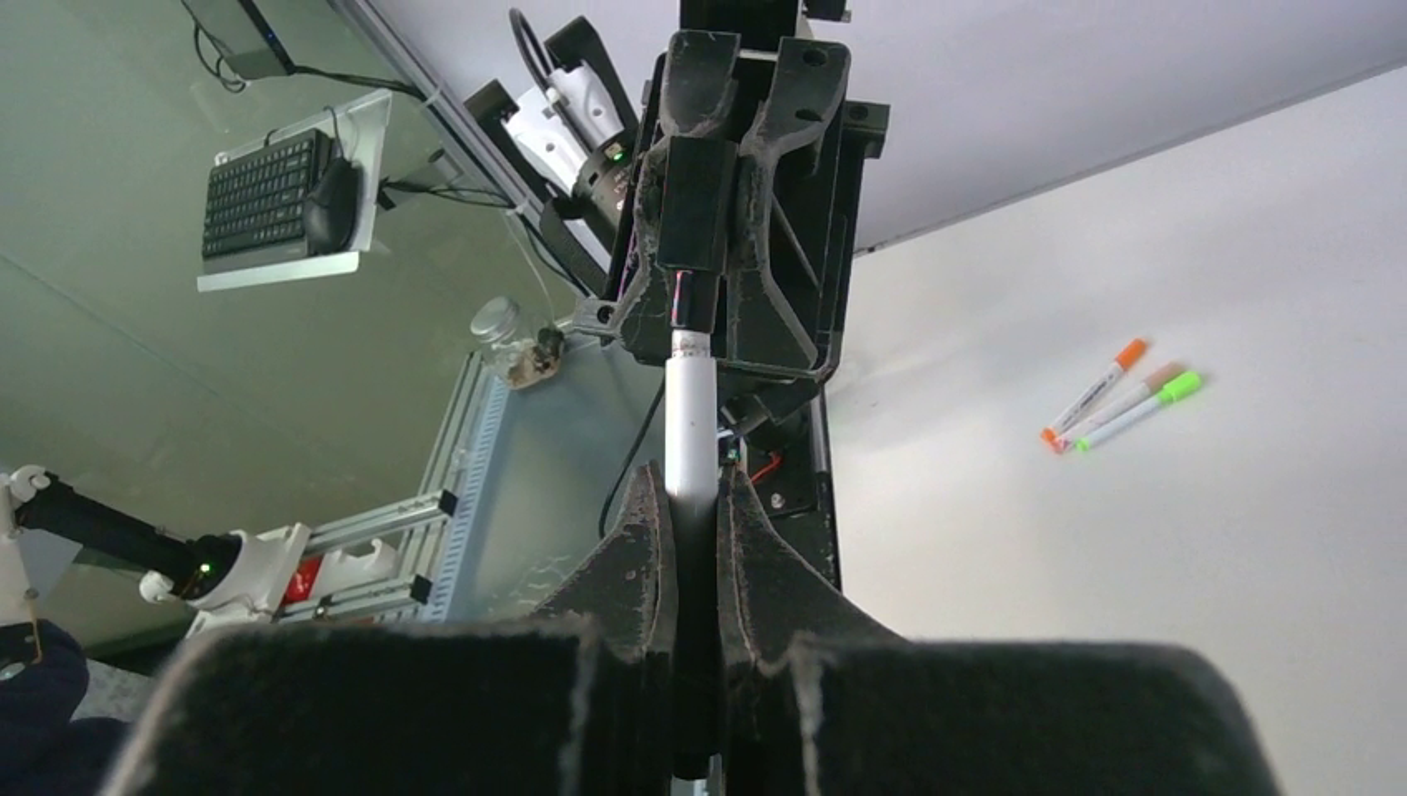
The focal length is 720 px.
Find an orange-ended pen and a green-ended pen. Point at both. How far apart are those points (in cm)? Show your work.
Orange-ended pen: pixel (1135, 347), depth: about 61.4 cm
Green-ended pen: pixel (1185, 385), depth: about 57.1 cm
Gap across the image: about 3.7 cm
Depth gap = 61.4 - 57.1 = 4.3 cm
Total distance = sqrt(gap across the image^2 + depth gap^2) = sqrt(3.7^2 + 4.3^2) = 5.7 cm
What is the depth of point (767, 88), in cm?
21.5
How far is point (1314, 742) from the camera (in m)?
0.42
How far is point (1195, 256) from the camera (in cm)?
64.8
